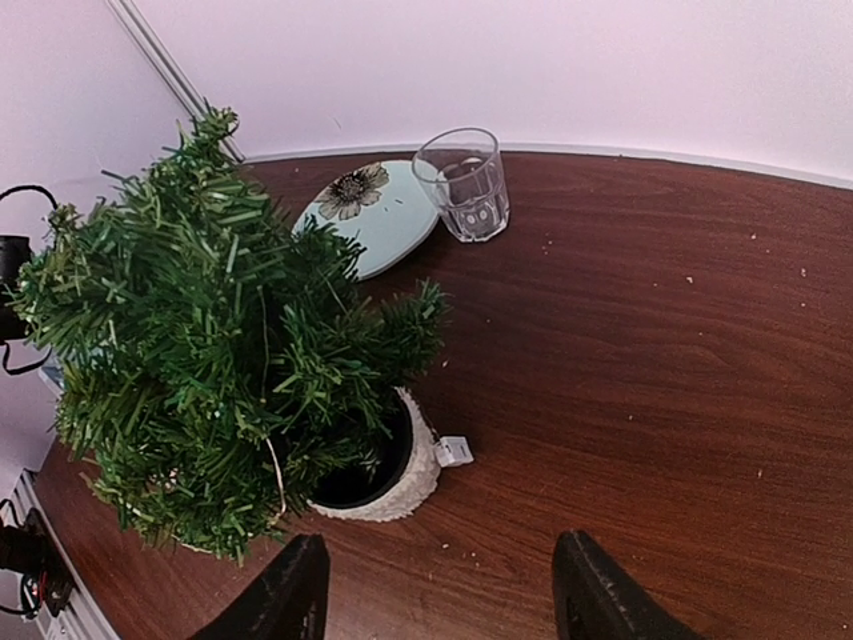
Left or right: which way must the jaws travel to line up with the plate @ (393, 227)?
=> left
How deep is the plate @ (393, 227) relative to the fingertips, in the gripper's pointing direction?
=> around 16.8in
